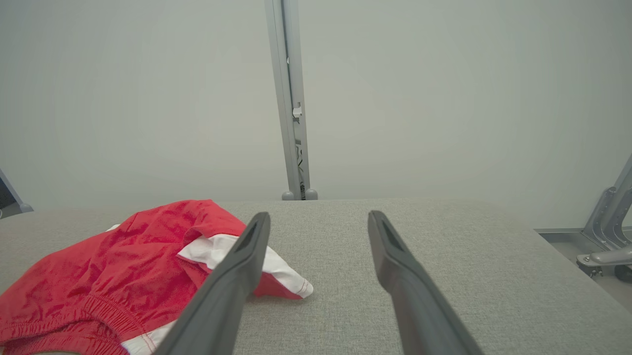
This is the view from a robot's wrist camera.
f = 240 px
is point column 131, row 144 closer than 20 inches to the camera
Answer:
no
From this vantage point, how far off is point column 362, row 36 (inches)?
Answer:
22.4 inches
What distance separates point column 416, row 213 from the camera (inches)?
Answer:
15.9 inches
